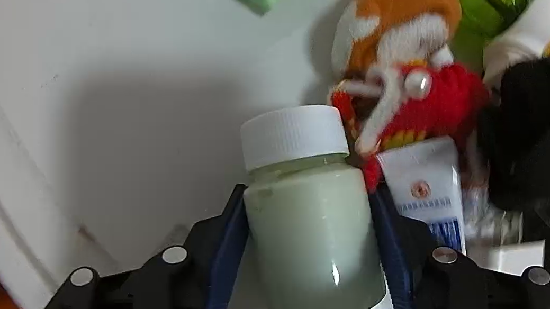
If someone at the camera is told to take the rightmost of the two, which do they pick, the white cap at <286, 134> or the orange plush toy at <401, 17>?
the orange plush toy
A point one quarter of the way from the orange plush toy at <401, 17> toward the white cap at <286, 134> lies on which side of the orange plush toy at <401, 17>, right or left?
left
